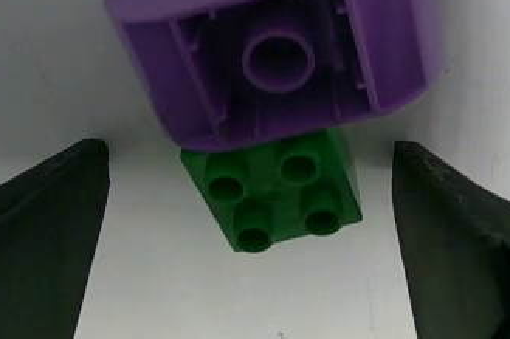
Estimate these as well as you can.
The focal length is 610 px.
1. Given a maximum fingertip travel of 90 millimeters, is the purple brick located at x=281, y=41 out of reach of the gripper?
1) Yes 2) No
2)
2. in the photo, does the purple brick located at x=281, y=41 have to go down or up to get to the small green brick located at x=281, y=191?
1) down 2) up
1)
